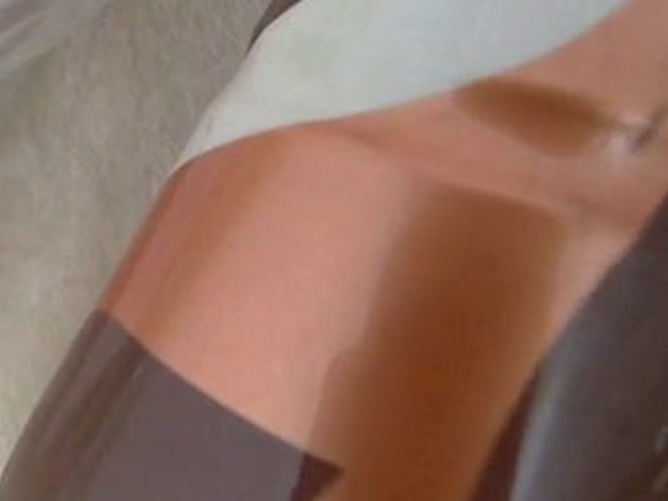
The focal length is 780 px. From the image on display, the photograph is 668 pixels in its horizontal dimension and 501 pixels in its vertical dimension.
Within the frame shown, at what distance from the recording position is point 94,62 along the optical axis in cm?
8.4

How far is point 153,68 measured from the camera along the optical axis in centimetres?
8.4

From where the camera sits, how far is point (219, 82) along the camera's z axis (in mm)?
84

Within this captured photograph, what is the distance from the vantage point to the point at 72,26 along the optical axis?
84 mm

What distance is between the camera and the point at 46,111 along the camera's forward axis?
0.086 meters

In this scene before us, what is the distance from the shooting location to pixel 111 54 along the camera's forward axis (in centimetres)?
8.4

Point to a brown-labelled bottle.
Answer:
(379, 347)

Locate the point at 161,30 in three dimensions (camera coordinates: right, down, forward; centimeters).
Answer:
(-1.8, -2.3, 8.3)

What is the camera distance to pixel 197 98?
0.276 ft

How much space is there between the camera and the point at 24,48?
0.278 feet
